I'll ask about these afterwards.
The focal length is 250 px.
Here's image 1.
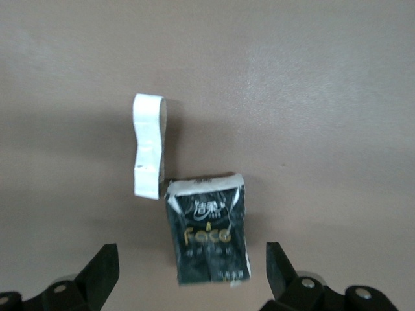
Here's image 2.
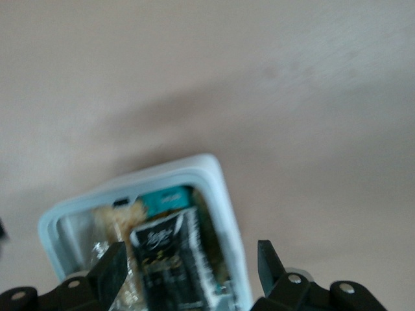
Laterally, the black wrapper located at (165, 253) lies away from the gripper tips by 22 mm left.
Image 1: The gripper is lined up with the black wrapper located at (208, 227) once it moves 11 mm right and 14 mm up.
